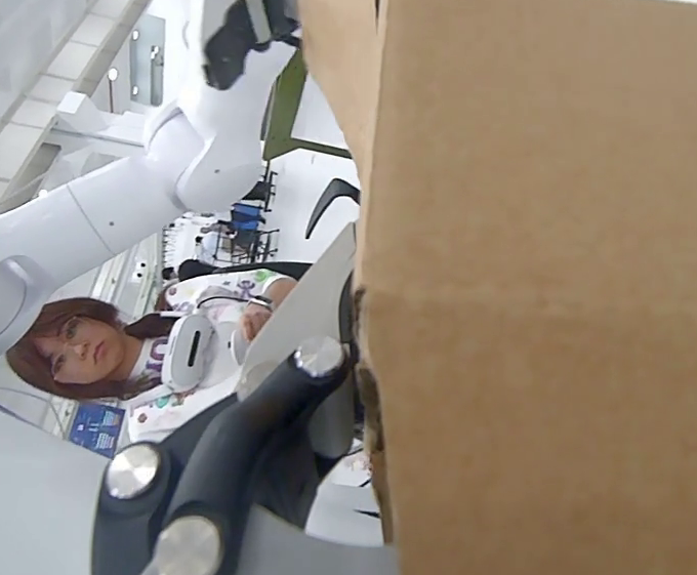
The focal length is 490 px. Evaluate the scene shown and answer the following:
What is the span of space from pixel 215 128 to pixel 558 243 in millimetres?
478

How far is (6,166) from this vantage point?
517.9 cm

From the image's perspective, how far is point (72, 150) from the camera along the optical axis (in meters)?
5.76

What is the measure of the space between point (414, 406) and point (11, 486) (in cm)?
44.1

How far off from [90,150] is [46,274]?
6.17 meters

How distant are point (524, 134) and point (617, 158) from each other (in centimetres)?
1.5

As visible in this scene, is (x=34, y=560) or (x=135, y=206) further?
(x=135, y=206)

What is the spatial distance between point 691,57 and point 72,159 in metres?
6.76

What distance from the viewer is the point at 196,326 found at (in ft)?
3.49

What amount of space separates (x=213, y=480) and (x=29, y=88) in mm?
6944

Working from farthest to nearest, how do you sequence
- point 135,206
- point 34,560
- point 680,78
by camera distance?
1. point 135,206
2. point 34,560
3. point 680,78

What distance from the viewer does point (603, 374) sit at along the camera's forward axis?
0.185 ft

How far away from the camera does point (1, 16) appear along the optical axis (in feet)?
16.13

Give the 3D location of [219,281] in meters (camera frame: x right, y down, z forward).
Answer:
(-0.292, -0.020, 1.140)

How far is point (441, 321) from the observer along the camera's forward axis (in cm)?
5.8

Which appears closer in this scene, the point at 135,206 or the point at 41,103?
the point at 135,206

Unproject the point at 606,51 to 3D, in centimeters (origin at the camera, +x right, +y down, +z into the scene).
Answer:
(5.0, -4.6, 8.5)

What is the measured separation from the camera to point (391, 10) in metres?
0.09

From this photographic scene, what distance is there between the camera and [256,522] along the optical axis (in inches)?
2.65

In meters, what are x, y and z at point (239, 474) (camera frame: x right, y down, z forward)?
(-0.015, 0.025, 0.070)

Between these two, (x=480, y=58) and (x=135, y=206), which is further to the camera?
(x=135, y=206)

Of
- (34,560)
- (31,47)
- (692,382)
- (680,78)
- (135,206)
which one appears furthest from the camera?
(31,47)

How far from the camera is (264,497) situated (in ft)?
0.24
